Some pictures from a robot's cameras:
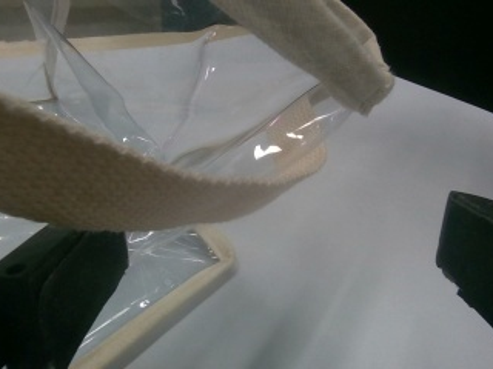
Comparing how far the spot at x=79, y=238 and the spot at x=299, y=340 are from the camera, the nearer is the spot at x=79, y=238.
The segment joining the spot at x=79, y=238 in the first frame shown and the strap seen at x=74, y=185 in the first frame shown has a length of two centimetres.
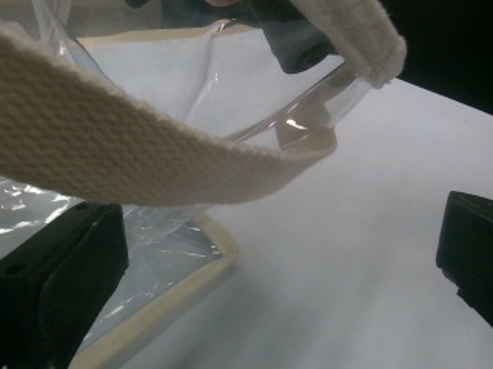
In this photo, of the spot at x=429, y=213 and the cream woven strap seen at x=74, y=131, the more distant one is the spot at x=429, y=213.
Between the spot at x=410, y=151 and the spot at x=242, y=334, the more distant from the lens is the spot at x=410, y=151.
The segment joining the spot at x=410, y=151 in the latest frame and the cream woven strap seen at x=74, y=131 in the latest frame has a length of thirty-six centimetres.
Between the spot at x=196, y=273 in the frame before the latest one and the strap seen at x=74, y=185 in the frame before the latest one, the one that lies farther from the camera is the spot at x=196, y=273 in the frame before the latest one.
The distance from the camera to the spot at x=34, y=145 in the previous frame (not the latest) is four centimetres.
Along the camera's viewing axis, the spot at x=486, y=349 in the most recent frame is eighteen centimetres out.
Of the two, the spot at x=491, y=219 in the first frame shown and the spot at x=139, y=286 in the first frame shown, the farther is the spot at x=139, y=286 in the first frame shown.
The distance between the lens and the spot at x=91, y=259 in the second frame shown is seven centimetres.
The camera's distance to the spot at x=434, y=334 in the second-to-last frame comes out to eighteen centimetres.
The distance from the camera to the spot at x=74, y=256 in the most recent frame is six centimetres.
